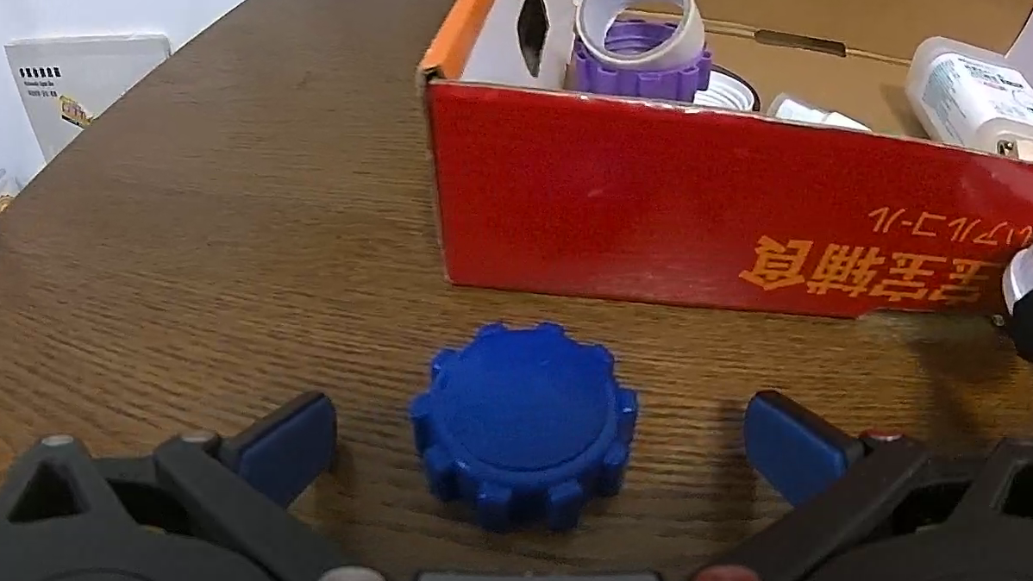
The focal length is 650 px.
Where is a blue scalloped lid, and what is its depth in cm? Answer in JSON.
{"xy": [524, 436], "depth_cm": 14.1}
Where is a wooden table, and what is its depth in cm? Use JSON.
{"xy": [221, 216], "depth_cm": 22.5}
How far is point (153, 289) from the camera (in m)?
0.196
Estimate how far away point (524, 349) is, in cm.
16.1
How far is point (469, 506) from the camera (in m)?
0.145
